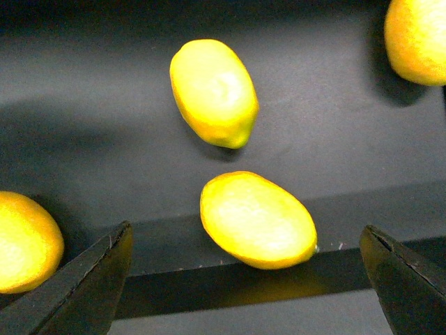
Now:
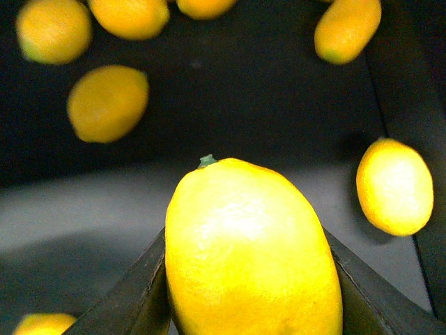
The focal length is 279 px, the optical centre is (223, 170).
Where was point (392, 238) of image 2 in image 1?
[431, 93]
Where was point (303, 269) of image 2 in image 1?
moved
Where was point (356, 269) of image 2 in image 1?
on the gripper
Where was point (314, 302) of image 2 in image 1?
moved
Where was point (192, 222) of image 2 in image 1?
moved
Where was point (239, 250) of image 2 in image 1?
moved
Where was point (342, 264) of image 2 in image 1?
on the gripper
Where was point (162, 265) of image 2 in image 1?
on the gripper
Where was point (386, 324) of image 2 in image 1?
on the gripper
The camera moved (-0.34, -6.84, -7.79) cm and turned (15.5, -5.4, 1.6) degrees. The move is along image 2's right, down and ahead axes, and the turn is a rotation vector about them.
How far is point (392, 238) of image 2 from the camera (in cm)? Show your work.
In image 1: (431, 93)
Lens distortion: small
With the camera's turn undone = (431, 93) rotated by (-15.5, 5.4, -1.6) degrees = (464, 161)
Parallax in y = 161 - 238 = -77 px
Pixels from centre = 161 - 170 = -9 px
Depth = (focal length * move down - pixels from centre * move ahead) / parallax = (279 * (-6.84) - (-9) * (-7.79)) / (-77) = (-1908.36 - 70.11) / (-77) = -1978.47 / (-77) = 25.7 cm
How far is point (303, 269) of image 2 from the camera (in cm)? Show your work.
In image 1: it moved, so can't triangulate
Estimated depth ≈ 7.0 cm
